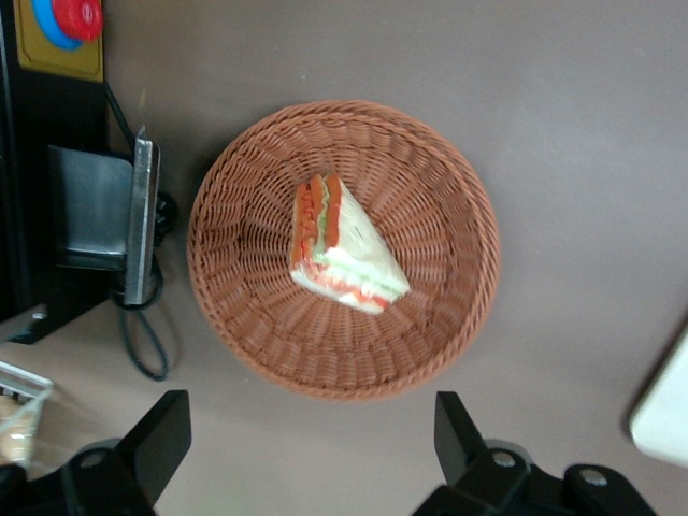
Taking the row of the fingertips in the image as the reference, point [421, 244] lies above it.
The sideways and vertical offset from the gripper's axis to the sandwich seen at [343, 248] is 10 millimeters right and 38 millimeters up.
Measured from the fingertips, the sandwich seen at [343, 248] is 160 millimeters away.
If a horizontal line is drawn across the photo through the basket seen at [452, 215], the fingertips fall below it.
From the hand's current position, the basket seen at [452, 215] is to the right.
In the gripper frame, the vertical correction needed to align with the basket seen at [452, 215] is 58 millimeters up.
